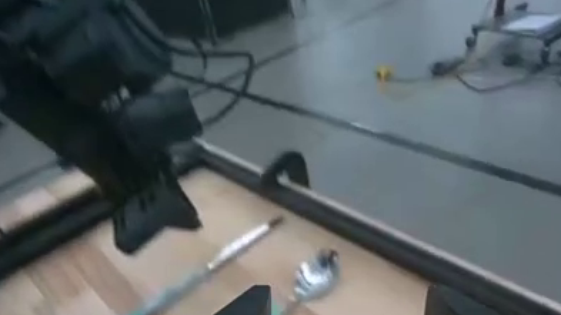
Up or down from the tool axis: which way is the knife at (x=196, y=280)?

Down

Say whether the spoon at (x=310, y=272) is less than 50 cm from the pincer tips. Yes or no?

Yes

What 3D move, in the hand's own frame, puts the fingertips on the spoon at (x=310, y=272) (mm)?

Left: 5 mm, down: 152 mm, forward: 318 mm

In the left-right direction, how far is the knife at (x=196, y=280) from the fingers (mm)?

Left: 126 mm

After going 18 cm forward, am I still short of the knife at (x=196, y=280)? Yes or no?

Yes

